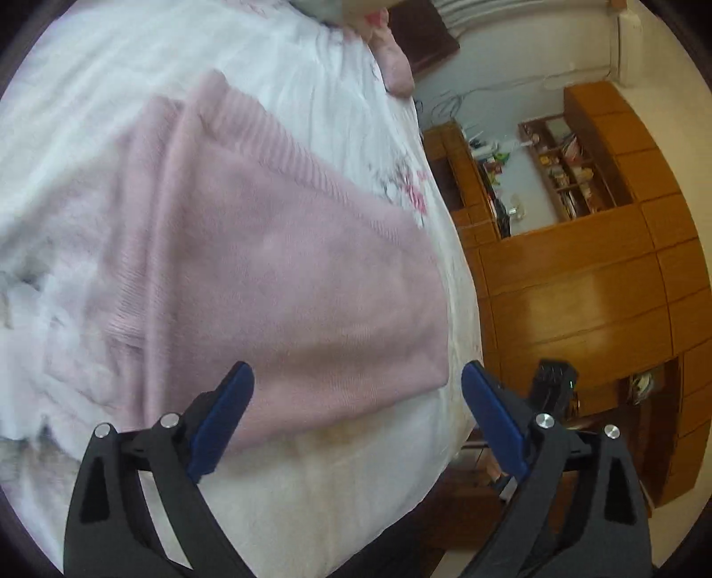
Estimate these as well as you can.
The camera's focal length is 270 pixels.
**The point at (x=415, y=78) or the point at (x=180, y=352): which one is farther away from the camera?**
Of the point at (x=415, y=78) and the point at (x=180, y=352), the one farther from the camera is the point at (x=415, y=78).

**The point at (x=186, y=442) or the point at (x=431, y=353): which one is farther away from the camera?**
Of the point at (x=186, y=442) and the point at (x=431, y=353), the one farther from the camera is the point at (x=431, y=353).

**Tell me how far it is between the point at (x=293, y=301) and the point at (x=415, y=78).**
The direct distance between the point at (x=293, y=301) and the point at (x=415, y=78) works out to 213.6cm.

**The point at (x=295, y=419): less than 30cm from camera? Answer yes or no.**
Yes.

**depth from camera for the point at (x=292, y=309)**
The point at (x=292, y=309) appears at a camera distance of 19.7cm.

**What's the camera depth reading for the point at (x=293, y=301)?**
The depth at the point at (x=293, y=301) is 19.9cm.

